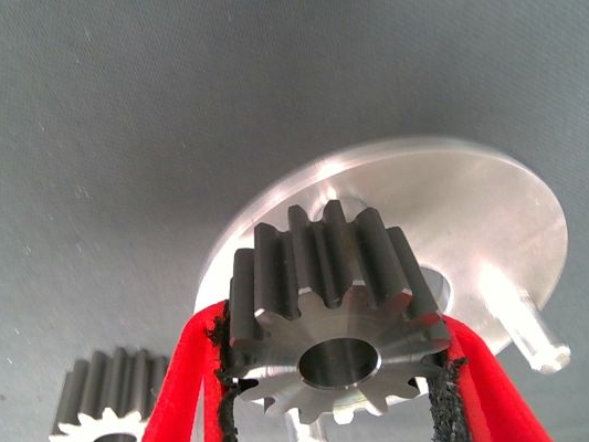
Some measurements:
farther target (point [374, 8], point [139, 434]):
point [139, 434]
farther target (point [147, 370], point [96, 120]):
point [147, 370]
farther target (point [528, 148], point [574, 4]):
point [528, 148]
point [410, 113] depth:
4.6 inches
